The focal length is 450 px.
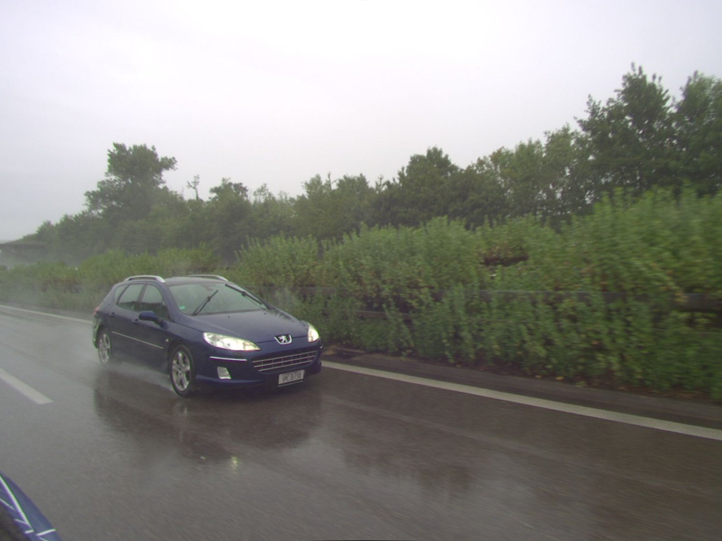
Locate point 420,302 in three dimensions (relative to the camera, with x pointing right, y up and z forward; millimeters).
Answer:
(974, -503, 7381)

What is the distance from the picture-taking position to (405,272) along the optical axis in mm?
7513

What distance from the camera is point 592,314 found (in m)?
5.48

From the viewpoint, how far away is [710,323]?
4.87 metres

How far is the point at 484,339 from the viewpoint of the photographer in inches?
264

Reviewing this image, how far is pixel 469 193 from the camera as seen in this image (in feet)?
101

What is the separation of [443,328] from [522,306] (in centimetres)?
118

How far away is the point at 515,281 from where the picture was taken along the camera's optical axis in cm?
737

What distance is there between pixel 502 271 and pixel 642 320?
2.48 metres

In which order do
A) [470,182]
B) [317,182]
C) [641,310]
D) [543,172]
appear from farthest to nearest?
[317,182] > [470,182] > [543,172] > [641,310]

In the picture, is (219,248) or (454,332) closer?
(454,332)

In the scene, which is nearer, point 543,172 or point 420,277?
point 420,277

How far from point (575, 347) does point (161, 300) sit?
7432 mm

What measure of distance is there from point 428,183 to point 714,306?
1199 inches

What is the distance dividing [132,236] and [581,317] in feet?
262

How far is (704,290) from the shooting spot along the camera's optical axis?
16.4 ft

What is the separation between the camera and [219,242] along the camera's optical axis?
4963cm

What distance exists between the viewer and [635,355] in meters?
5.43

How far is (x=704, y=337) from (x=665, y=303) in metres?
0.52

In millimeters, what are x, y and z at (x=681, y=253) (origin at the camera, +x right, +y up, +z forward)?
(3785, 194, 5268)

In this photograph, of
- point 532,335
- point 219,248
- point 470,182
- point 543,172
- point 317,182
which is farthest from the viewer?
point 219,248

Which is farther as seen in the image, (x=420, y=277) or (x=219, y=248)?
(x=219, y=248)

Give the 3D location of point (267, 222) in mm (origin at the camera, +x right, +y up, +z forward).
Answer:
(-10240, 5117, 49450)
